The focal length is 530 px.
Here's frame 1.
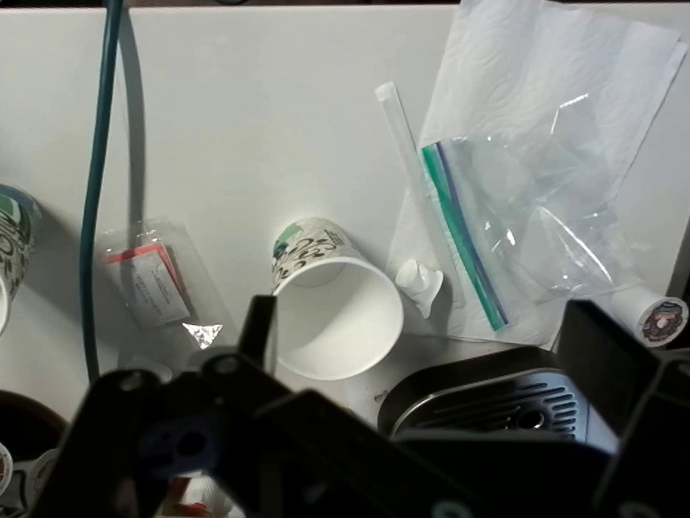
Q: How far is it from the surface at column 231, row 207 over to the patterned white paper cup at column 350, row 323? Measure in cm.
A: roughly 12.6cm
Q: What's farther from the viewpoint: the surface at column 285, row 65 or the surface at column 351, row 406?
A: the surface at column 351, row 406
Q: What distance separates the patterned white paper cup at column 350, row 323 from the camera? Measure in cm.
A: roughly 38.7cm
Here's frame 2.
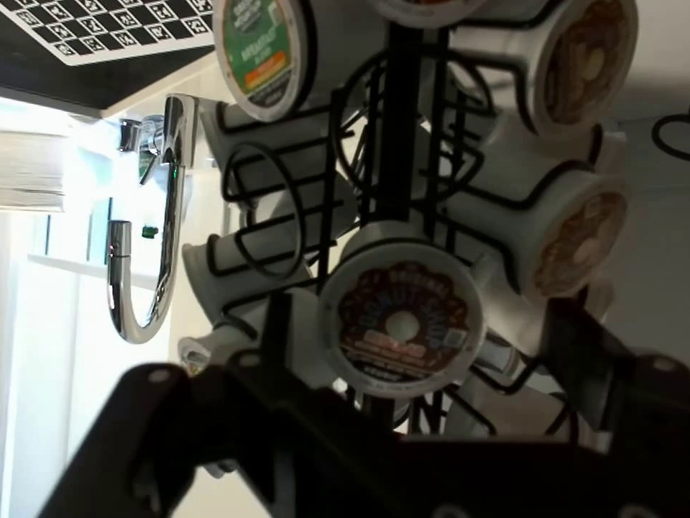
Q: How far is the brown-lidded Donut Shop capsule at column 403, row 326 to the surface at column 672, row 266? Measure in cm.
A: roughly 75.5cm
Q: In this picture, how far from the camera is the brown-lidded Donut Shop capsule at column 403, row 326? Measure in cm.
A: roughly 15.5cm
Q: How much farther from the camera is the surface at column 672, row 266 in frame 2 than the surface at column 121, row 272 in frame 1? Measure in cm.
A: 36.4cm
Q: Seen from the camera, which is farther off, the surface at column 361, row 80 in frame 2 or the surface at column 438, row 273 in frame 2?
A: the surface at column 361, row 80 in frame 2
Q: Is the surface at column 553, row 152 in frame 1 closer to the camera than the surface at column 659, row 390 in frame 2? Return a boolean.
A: false
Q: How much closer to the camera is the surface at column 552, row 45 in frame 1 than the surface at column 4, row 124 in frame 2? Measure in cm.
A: 76.0cm
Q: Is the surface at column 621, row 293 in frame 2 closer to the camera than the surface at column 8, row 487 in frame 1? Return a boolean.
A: false
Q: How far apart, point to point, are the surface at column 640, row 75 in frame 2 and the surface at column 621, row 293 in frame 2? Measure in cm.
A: roughly 33.0cm
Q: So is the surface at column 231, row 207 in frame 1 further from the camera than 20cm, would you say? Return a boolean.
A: true
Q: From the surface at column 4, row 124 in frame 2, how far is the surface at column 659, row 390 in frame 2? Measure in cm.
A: roughly 137.3cm
